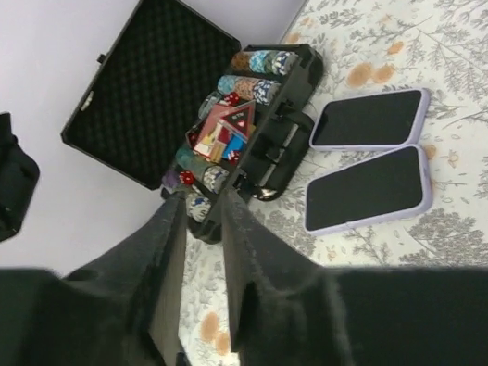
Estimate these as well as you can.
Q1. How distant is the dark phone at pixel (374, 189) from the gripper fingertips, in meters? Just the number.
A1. 0.332

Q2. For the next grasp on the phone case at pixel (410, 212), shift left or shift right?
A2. right

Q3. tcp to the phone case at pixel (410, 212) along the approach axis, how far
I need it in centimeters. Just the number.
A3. 11.8

